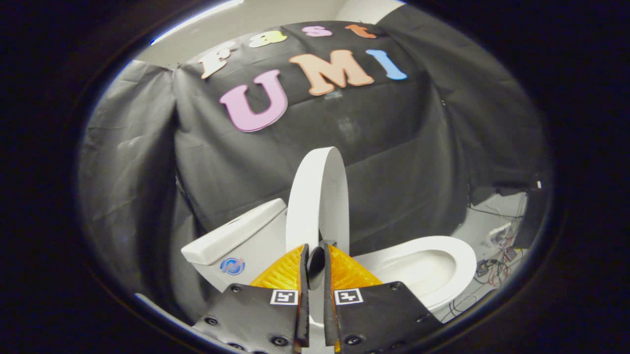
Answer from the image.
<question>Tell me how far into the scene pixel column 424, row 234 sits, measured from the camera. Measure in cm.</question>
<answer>Roughly 75.0 cm</answer>
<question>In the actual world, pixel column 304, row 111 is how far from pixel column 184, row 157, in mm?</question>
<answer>Roughly 632 mm</answer>
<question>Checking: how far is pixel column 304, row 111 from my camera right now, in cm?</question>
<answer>Roughly 61.7 cm</answer>
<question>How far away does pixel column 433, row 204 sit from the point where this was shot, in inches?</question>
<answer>Roughly 28.9 in</answer>
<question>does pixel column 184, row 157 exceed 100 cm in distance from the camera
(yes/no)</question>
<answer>No</answer>
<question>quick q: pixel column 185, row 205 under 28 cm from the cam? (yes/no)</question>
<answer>No</answer>
